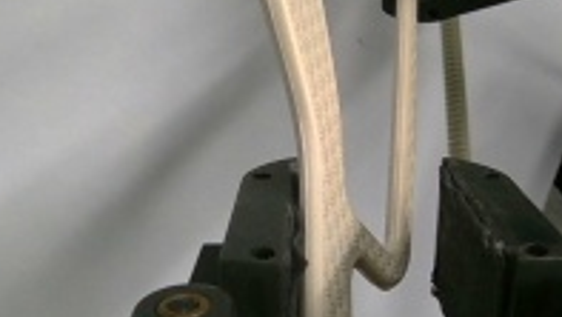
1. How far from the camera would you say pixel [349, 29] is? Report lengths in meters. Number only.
0.268
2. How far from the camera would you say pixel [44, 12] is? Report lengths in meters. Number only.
0.187
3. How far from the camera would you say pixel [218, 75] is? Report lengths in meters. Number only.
0.215
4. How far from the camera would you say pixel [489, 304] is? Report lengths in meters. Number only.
0.082
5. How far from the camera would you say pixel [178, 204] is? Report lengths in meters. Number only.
0.184
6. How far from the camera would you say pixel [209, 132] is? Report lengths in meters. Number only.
0.203
